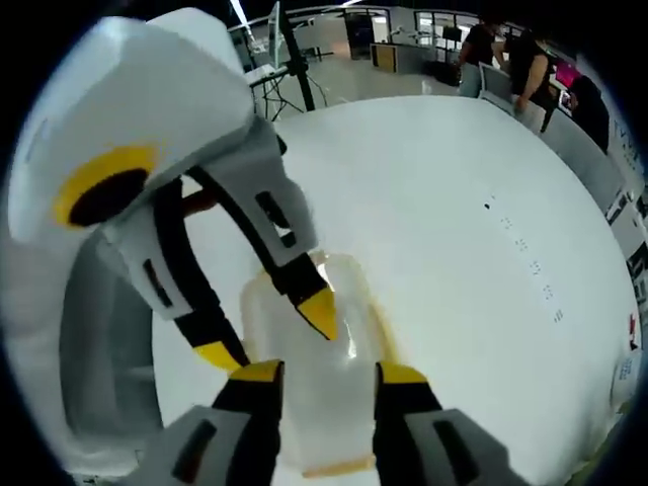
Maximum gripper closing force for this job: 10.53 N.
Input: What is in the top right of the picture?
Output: A group of people is in the top right.
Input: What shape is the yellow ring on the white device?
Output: The yellow ring is oval.
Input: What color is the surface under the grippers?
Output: The surface under the grippers is white.
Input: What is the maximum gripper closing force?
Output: The maximum gripper closing force is 10.53 N.
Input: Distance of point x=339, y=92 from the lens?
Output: 243.3 cm
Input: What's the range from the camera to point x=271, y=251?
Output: 9.1 cm
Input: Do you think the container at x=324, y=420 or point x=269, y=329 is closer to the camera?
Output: The container at x=324, y=420
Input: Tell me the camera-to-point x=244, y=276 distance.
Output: 27.0 cm
